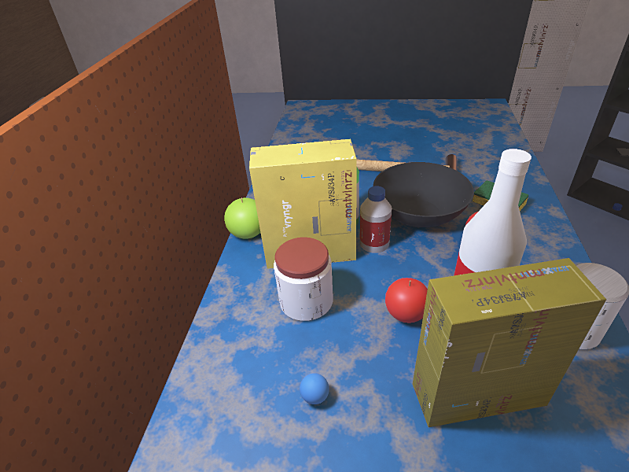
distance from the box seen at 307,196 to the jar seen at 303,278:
14.3 centimetres
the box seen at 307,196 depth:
69.8 centimetres
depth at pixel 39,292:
63.0 centimetres
